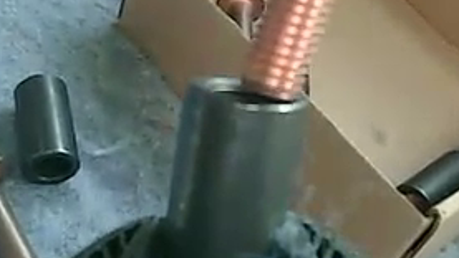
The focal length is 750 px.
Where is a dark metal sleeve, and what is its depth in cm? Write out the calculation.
Location: (47, 144)
Endpoints: (37, 75), (52, 183)
Size in pixels = √((52 − 37)² + (183 − 75)²) = 109 px
True size ≈ 3.7 cm
Depth = focal length × true size / size in pixels = 750 × 3.7 / 109 = 25.5 cm
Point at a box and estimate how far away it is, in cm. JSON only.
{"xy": [441, 42], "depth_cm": 36.3}
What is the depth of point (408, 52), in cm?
34.9
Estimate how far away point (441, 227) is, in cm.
22.3
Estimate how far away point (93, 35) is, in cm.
29.4
